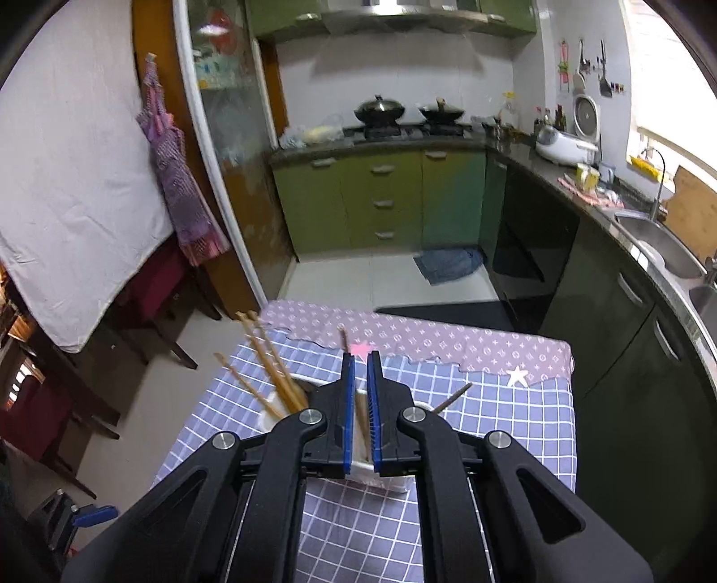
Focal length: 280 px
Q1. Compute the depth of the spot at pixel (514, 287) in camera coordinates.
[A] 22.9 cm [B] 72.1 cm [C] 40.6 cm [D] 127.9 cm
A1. D

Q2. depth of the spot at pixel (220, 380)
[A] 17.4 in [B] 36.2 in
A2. A

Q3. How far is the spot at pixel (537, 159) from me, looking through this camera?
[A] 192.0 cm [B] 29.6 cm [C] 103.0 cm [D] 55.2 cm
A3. C

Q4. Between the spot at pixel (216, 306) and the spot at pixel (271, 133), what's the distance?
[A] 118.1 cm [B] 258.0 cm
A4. A

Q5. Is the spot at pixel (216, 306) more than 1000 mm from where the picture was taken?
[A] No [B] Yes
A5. B

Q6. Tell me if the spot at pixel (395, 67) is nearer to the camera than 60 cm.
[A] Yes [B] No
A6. B

